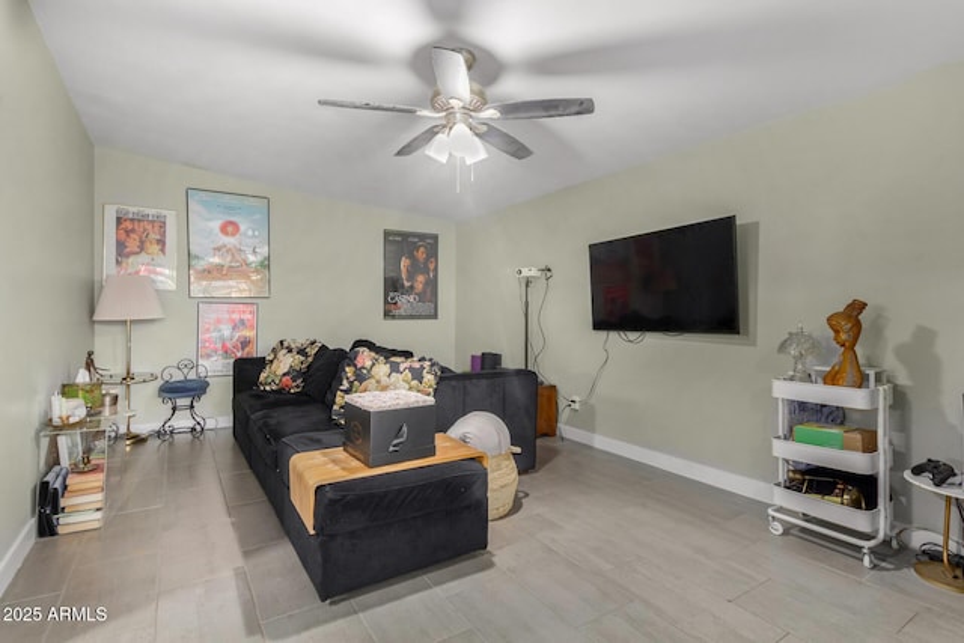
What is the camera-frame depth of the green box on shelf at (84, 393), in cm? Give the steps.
Edges: (61, 394), (103, 392)
Actual span parallel to the image plane: about 26.4 cm
Apparent span = sqrt((103 - 61)^2 + (394 - 392)^2) = 42 px
Focal length: about 470 px
Distance = focal length * actual span / apparent span = 470 * 26.4 / 42 = 295.4 cm
